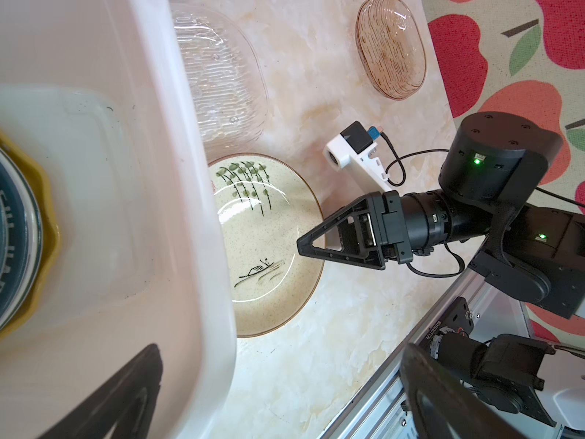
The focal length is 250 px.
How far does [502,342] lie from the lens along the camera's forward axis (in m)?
0.360

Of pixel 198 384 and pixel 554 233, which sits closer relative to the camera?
pixel 198 384

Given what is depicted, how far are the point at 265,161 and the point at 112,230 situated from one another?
0.165 meters

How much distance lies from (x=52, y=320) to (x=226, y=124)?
0.233 m

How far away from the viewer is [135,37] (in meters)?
0.083

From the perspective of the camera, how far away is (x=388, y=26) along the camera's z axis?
1.334 ft

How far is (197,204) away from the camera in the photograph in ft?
0.296

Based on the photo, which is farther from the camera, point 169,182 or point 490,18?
point 490,18

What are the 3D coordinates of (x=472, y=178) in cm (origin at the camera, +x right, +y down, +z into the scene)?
(14.9, -3.2, 21.1)

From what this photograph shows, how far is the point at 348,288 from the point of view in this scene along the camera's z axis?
1.174 feet

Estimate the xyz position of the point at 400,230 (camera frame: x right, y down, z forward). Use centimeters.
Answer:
(9.7, 0.9, 22.9)

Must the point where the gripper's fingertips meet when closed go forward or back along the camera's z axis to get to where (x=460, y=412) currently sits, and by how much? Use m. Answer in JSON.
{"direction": "back", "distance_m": 0.027}

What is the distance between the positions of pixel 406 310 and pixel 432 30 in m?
0.524

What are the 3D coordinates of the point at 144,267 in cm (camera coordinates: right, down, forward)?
(-14.5, 4.4, 23.4)

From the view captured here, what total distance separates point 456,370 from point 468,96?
1.579ft

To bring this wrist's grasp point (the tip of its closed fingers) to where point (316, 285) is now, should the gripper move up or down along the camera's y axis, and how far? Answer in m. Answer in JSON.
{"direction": "down", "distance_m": 0.025}

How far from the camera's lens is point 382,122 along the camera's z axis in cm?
39.7

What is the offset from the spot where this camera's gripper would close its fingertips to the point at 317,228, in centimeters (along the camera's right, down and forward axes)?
(2.9, -4.1, 14.6)

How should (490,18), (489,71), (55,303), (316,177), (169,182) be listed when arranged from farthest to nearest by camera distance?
(489,71)
(490,18)
(316,177)
(55,303)
(169,182)

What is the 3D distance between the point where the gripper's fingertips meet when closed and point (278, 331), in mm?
223

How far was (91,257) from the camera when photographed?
8.38 inches

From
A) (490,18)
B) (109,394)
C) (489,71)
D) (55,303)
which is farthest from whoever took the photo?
(489,71)

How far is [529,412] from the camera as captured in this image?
0.330 meters

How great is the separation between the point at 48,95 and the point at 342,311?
0.386 meters

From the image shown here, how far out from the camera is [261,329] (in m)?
0.273

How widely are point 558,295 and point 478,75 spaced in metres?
0.445

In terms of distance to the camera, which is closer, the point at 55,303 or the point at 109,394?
the point at 109,394
